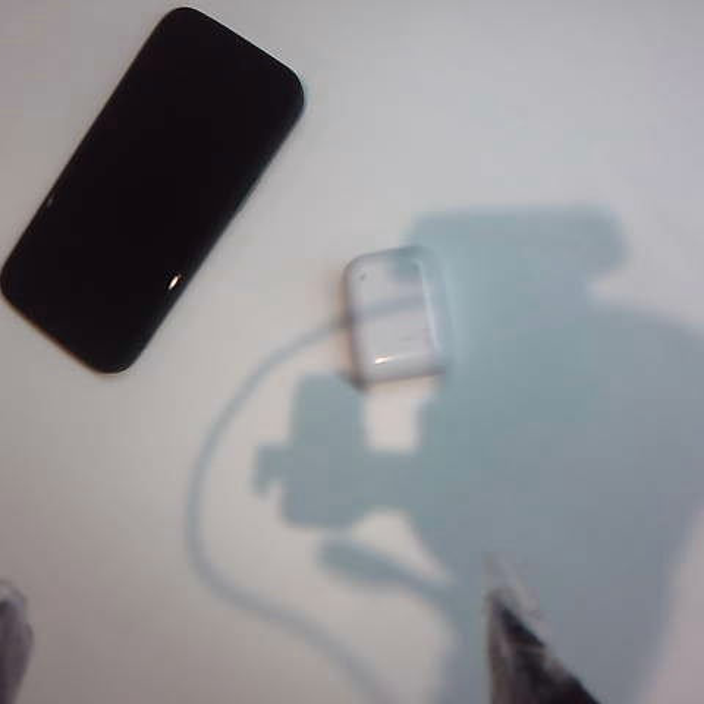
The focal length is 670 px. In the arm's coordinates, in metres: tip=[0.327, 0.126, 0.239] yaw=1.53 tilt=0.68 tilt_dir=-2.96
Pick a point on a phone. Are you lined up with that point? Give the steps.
Phone: at (206, 106)
Where the gripper would land, going straight down: (381, 487)
Offset right in the image ≈ -0.081 m
Offset up in the image ≈ 0.172 m
Image right, in the arm's axes = (cos(yaw), sin(yaw)) = (cos(1.53), sin(1.53)) = (0.041, 0.999)
Image up, in the arm's axes = (-sin(yaw), cos(yaw)) = (-0.999, 0.041)
Move = offset right × image right + offset up × image up = -0.081 × (0.041, 0.999) + 0.172 × (-0.999, 0.041) = (-0.175, -0.074) m
Goal = tip + move = (0.327, 0.126) + (-0.175, -0.074) = (0.152, 0.052) m
Length of the move = √((-0.175)² + (-0.074)²) = 0.190 m
Lined up (within 0.02 m)? 0.190 ≥ 0.02, so no
